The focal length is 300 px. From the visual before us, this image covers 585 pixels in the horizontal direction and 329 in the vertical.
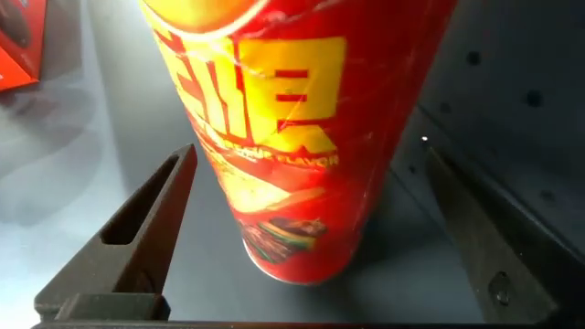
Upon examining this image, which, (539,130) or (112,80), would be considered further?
(112,80)

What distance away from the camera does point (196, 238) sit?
18.6cm

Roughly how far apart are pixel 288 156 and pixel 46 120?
10.19 inches

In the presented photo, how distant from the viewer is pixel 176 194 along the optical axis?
100mm

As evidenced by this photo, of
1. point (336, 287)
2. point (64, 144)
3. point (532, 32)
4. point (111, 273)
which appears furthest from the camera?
point (64, 144)

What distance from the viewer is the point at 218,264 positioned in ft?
0.582

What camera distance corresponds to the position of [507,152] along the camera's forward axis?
4.44 inches

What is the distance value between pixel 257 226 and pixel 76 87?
246mm

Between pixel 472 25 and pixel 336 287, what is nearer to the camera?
pixel 472 25

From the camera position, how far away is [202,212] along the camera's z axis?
195 mm

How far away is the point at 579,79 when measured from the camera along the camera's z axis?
0.277 feet

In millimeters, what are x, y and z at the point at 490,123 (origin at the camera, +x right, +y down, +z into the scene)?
(78, -16, 115)

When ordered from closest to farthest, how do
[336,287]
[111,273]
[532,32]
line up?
1. [111,273]
2. [532,32]
3. [336,287]

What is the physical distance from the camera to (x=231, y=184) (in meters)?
0.084

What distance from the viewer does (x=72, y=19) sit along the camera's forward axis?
12.25 inches

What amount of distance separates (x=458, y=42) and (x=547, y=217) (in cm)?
7.3

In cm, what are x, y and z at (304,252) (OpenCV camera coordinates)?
(0.5, 3.2, 10.9)

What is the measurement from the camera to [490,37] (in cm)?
10.2

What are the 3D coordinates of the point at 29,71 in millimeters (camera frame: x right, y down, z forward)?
(-219, -78, 249)

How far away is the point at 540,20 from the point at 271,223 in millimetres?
100

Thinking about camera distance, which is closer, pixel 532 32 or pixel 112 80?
pixel 532 32

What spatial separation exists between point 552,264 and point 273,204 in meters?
0.069

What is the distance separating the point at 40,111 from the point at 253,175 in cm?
25.9
